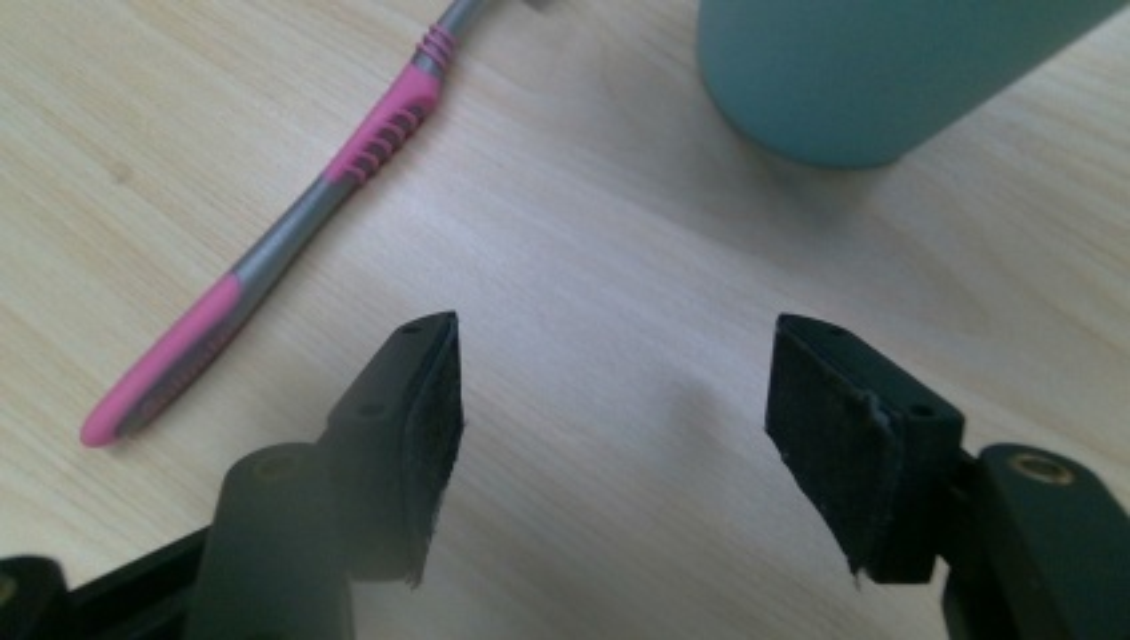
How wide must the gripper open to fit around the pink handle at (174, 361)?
0.011 meters
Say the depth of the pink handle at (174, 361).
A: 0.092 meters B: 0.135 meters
B
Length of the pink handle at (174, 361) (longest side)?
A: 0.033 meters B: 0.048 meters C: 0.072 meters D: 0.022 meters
B
